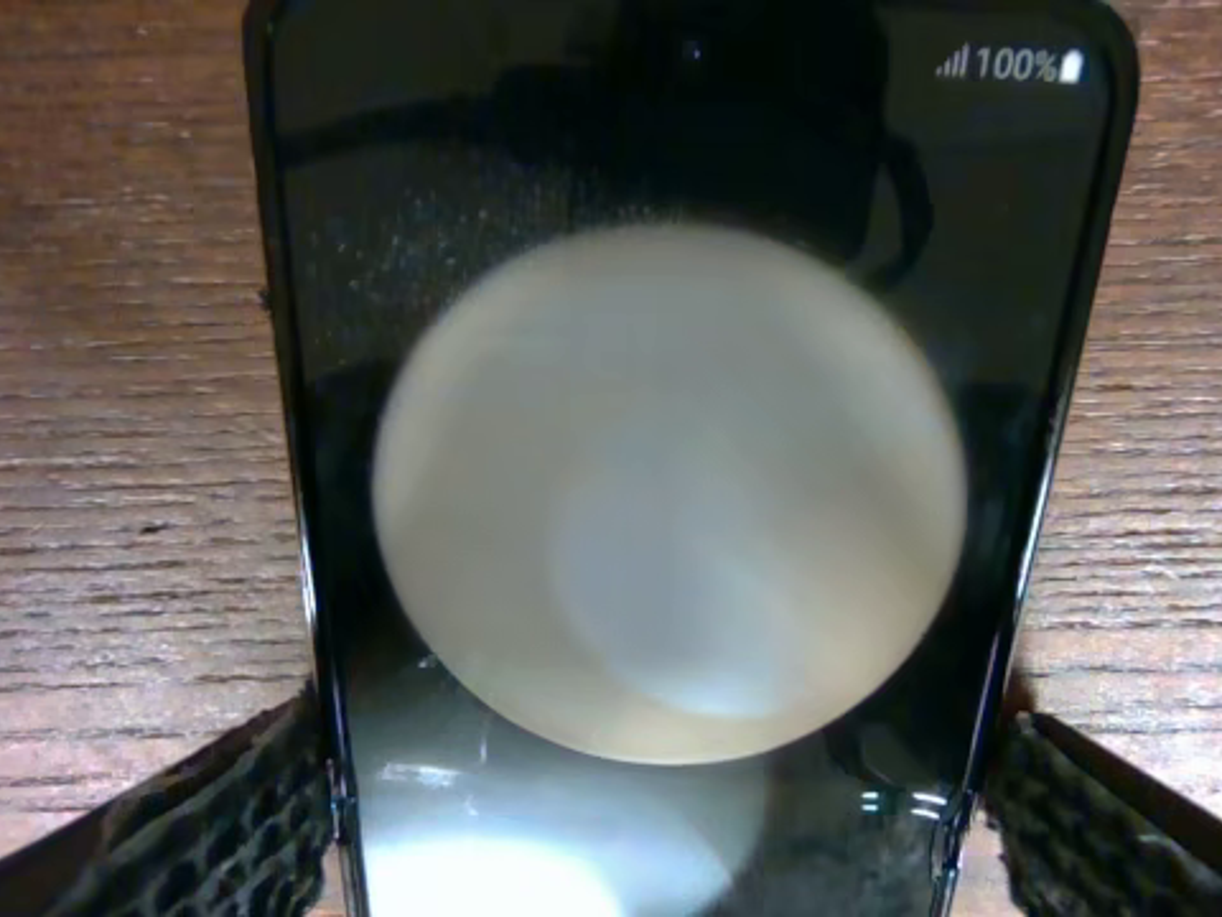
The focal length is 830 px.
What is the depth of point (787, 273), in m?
0.070
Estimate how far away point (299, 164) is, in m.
0.070
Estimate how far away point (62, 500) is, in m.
0.087
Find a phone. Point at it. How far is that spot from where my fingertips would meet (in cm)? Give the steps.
Where the fingertips would meet: at (676, 753), depth ≈ 9.5 cm
Phone: at (894, 131), depth ≈ 6.9 cm
Ahead = object depth - fingertip depth = 6.9 - 9.5 = -2.6 cm
Right of the fingertips ≈ 1.9 cm
Down from the fingertips ≈ -6.1 cm
Distance = √(ahead² + right² + down²) = √((-2.6)² + 1.9² + (-6.1)²) = 6.9 cm
